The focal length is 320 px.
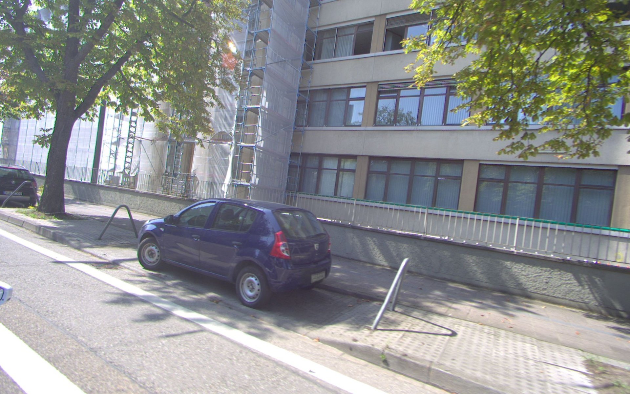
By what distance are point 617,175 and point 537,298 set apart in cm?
1050

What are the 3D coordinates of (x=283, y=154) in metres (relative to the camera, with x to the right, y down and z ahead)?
(-1.98, -2.93, 19.18)

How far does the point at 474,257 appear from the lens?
24.9ft

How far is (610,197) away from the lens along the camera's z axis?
538 inches

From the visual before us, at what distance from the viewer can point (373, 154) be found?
18597 mm

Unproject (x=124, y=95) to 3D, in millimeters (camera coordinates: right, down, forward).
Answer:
(-7322, -4043, 12371)

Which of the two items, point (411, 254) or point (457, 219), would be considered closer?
point (411, 254)

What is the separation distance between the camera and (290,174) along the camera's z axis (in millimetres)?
22106

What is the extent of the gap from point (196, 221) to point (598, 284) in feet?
25.9

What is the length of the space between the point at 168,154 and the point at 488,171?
66.9 feet

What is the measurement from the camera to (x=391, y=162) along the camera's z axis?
18513 millimetres

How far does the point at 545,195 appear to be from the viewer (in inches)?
584

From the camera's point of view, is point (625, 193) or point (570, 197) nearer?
point (625, 193)

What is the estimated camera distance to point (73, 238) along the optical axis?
24.9 feet

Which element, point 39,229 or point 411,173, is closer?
point 39,229

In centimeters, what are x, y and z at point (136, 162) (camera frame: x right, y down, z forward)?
(-1376, -321, 2481)

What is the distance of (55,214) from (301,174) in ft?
44.4

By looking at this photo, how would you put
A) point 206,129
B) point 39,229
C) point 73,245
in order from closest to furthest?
point 73,245
point 39,229
point 206,129

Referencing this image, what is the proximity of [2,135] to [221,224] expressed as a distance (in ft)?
175

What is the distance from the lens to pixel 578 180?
46.0 feet

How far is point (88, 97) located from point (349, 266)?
9.67 meters

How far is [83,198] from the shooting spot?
55.7 ft

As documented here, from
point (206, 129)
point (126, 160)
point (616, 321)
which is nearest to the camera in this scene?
point (616, 321)
